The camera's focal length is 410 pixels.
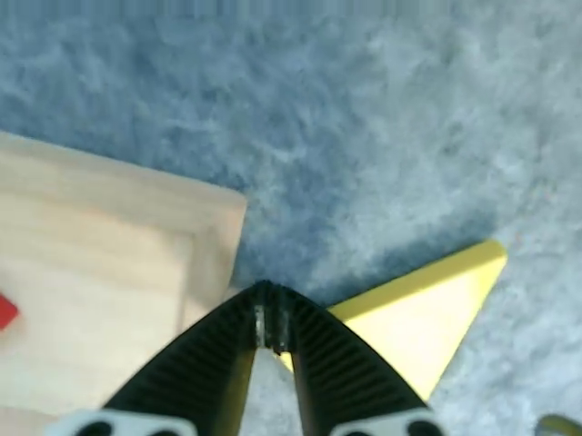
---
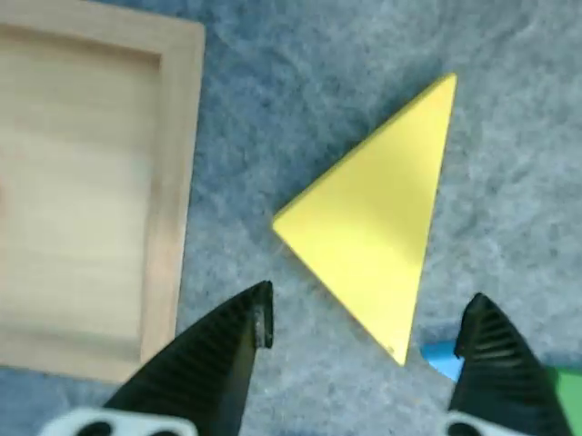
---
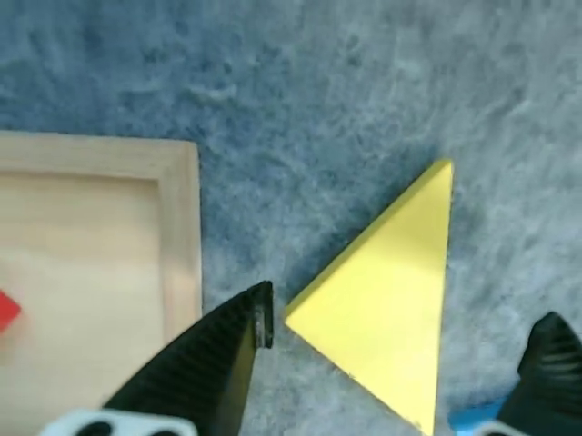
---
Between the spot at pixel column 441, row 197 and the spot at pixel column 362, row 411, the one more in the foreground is the spot at pixel column 441, row 197.
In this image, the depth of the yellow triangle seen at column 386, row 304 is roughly 12.7 centimeters.
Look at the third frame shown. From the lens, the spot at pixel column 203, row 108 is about 11.7 centimeters away.
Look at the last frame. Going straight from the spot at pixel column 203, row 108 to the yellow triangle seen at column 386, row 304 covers 8.0 centimeters.
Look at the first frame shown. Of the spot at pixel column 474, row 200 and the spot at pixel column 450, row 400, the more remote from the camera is the spot at pixel column 450, row 400.
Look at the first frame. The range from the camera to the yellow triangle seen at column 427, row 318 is 11.0 centimeters.
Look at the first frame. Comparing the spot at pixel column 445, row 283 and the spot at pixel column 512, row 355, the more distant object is the spot at pixel column 512, row 355.
